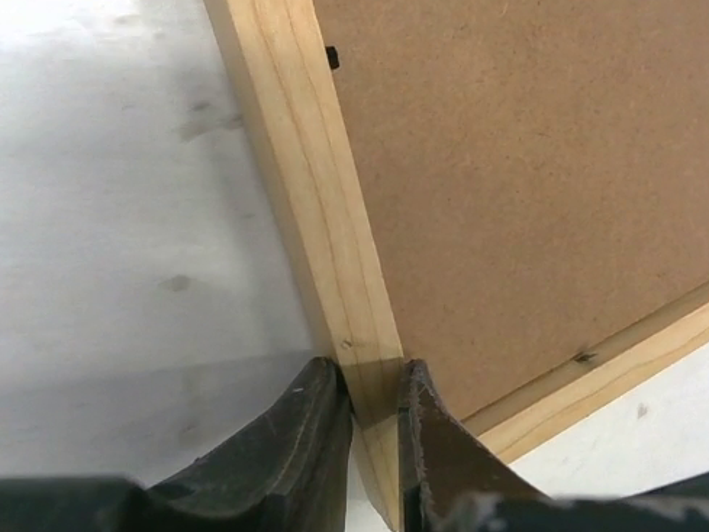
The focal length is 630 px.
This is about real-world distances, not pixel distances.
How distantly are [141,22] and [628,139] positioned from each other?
0.131 metres

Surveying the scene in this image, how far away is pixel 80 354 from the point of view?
0.421 ft

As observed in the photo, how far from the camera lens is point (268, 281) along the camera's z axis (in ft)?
0.464

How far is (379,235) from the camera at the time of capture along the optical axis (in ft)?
0.490

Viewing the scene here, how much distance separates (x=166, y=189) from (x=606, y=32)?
0.119 m

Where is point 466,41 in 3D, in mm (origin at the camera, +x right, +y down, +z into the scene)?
(26, -52, 147)

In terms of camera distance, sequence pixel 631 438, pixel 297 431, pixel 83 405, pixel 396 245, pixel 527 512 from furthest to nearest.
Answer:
pixel 631 438 > pixel 396 245 > pixel 83 405 > pixel 297 431 > pixel 527 512

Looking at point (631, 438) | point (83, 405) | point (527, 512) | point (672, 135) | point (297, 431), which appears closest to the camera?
point (527, 512)

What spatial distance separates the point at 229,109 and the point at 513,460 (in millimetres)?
135

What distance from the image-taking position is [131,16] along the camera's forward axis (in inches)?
4.55

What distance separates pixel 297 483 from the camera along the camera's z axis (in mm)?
76

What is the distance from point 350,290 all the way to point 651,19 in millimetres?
112

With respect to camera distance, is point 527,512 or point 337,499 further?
point 337,499

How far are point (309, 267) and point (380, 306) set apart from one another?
0.020 m

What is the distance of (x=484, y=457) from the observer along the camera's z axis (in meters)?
0.085

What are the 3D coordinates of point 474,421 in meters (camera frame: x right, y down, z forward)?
(0.035, 0.044, 0.176)

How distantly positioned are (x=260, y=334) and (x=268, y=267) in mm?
16

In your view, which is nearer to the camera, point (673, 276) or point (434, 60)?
point (434, 60)

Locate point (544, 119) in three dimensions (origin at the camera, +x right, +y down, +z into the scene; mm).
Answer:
(49, -38, 162)

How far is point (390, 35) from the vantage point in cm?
13.8

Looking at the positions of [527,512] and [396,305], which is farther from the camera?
[396,305]

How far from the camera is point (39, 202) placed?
0.118 m

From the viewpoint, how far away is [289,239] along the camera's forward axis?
0.451ft
